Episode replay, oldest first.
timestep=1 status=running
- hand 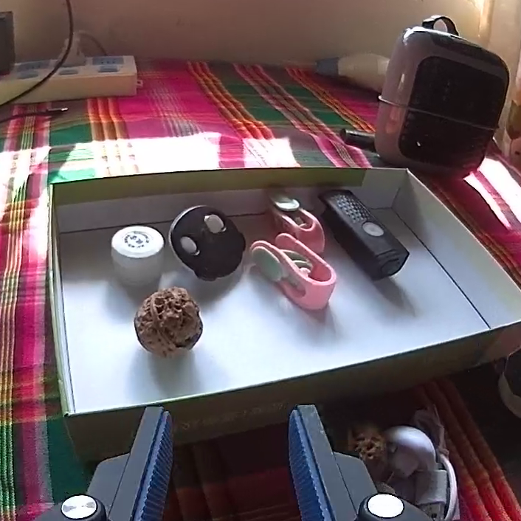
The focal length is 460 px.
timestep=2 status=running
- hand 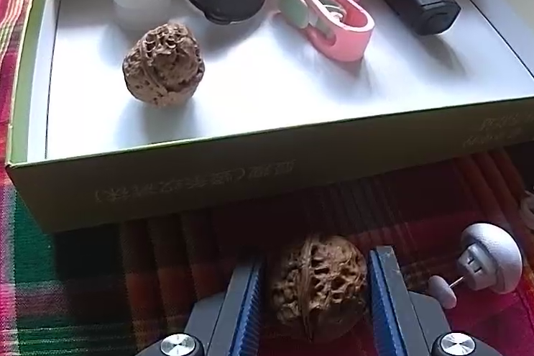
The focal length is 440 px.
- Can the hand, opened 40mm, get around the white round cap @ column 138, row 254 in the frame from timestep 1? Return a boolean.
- true
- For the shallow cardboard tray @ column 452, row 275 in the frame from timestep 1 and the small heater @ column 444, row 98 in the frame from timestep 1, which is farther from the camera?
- the small heater
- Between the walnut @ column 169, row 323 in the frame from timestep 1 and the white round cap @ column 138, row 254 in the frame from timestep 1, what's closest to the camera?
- the walnut
